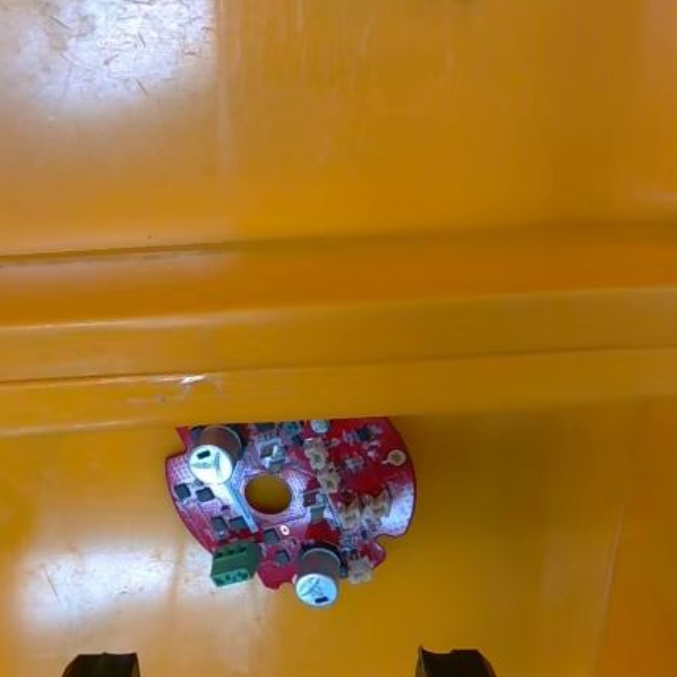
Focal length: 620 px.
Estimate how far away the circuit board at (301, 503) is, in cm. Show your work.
Real size ~ 8.9 cm
Opposite edges: (179, 511), (414, 496)
Apparent size = sqrt((414 - 179)**2 + (511 - 496)**2) = 235 px
Distance from the camera = focal length * real size / apparent size = 620 * 8.9 / 235 = 23.5 cm
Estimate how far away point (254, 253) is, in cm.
19.8
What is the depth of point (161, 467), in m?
0.234
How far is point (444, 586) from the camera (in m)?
0.256
